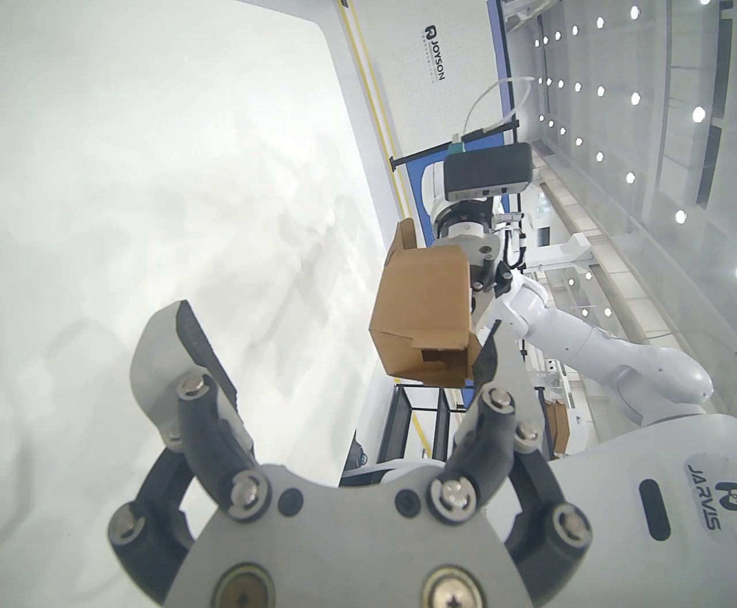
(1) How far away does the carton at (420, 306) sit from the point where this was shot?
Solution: 22.4 centimetres
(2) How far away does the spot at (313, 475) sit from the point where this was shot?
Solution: 36.1 centimetres
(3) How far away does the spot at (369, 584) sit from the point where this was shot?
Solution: 4.6 centimetres
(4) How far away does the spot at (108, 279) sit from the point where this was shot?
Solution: 17.3 centimetres
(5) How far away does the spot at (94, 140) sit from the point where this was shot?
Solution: 16.7 centimetres
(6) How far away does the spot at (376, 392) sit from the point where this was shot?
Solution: 201.6 centimetres
